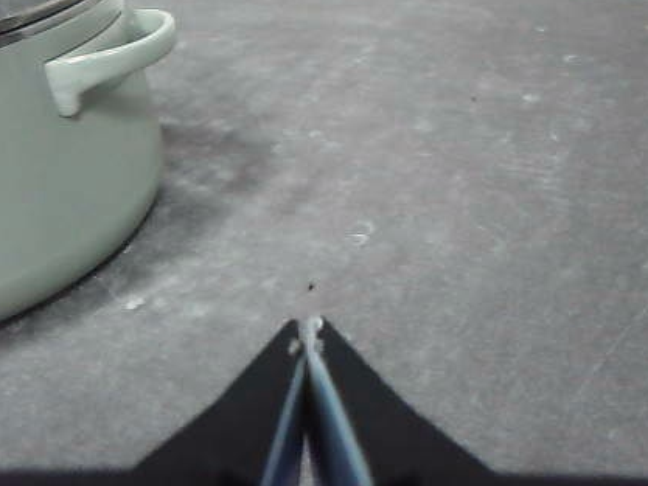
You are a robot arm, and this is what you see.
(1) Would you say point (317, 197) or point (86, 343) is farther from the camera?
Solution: point (317, 197)
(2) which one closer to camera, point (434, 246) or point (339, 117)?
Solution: point (434, 246)
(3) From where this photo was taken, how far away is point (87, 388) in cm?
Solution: 30.1
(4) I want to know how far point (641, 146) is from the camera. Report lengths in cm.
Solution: 43.5
